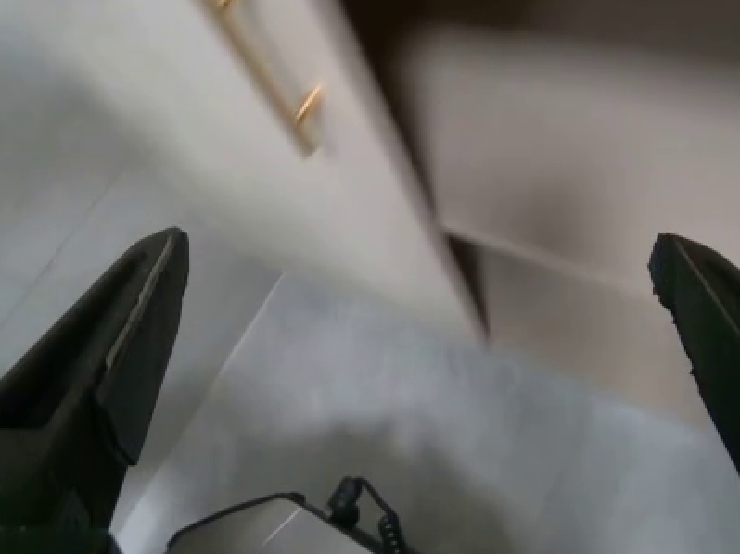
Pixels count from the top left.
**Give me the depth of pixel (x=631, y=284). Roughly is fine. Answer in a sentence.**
The depth of pixel (x=631, y=284) is 455 mm.

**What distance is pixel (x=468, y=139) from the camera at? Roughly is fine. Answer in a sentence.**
Pixel (x=468, y=139) is at a depth of 540 mm.

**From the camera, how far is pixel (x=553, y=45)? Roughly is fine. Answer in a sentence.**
Pixel (x=553, y=45) has a depth from the camera of 537 mm.

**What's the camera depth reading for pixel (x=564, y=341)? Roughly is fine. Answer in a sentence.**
The estimated depth of pixel (x=564, y=341) from the camera is 749 mm.

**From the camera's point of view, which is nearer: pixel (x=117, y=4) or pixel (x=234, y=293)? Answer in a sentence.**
Of the two, pixel (x=117, y=4) and pixel (x=234, y=293), the one nearest the camera is pixel (x=117, y=4).

